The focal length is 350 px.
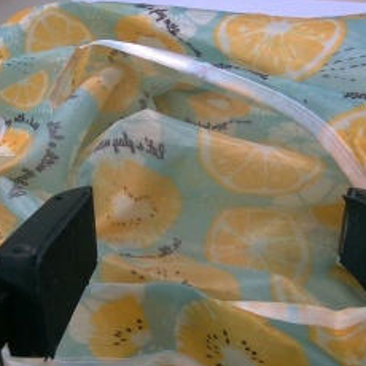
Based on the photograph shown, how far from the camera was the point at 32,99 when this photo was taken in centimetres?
21.3

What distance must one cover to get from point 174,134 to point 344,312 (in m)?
0.085

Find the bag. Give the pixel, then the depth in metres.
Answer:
(263, 161), 0.135 metres

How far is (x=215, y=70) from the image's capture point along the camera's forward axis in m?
0.156

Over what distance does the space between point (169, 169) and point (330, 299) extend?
0.084 m

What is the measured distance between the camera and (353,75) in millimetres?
134

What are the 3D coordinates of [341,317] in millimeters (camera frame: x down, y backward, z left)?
(42, -107, -50)

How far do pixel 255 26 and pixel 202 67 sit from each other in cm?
2.9

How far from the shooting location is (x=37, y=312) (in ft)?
0.213

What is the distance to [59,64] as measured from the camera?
0.202 m

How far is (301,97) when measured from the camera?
0.454 feet

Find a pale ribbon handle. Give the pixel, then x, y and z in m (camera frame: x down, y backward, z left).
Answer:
(296, 105), at (-0.030, -0.136, -0.045)

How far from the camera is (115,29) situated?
0.188 metres

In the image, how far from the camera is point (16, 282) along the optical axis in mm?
64

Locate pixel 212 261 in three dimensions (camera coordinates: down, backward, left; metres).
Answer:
(0.036, -0.157, -0.013)

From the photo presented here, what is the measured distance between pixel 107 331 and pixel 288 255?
0.287ft

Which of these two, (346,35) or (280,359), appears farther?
(346,35)

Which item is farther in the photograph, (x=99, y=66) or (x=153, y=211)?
(x=99, y=66)

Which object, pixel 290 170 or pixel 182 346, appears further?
pixel 290 170
